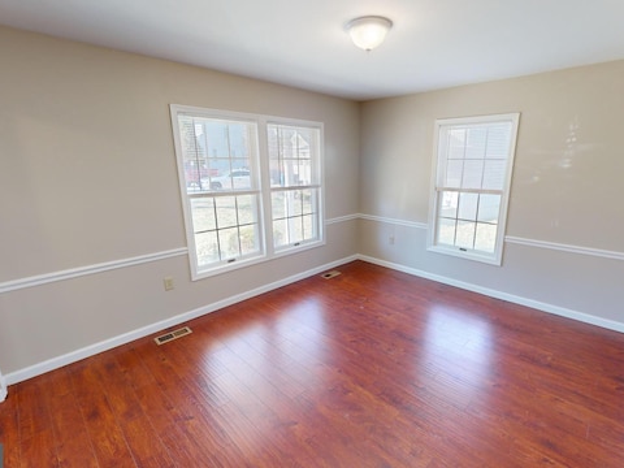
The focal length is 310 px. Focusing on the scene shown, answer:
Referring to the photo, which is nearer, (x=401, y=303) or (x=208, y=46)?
(x=208, y=46)

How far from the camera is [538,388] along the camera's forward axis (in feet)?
6.46

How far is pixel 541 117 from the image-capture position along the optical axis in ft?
8.76

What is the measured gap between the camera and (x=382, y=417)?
1846 mm

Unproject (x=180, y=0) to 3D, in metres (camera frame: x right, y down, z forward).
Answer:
(-0.66, -1.21, 1.66)

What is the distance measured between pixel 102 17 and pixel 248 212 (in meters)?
1.96

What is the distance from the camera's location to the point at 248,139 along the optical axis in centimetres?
333

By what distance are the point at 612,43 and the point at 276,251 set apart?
11.4 ft

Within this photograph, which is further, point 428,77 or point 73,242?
point 428,77

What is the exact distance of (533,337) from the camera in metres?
2.52

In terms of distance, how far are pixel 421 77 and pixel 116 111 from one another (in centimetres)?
267

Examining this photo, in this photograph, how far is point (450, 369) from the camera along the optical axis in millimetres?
2217

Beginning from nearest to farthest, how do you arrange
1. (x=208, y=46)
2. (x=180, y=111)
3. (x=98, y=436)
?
(x=98, y=436), (x=208, y=46), (x=180, y=111)

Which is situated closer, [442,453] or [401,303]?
[442,453]

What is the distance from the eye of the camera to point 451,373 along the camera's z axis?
2.18 m

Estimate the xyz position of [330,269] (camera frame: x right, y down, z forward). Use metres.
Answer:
(0.31, 0.52, 4.43)

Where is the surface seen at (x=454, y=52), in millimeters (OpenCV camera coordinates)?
(1102, -1384, 2221)

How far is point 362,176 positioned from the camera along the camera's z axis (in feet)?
14.7

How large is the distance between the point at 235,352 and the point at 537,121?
345 cm

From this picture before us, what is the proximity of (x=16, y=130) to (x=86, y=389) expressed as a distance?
69.7 inches

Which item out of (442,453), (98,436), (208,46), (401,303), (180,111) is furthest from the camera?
(401,303)

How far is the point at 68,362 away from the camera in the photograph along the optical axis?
8.43 ft

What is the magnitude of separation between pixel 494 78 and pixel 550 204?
53.8 inches
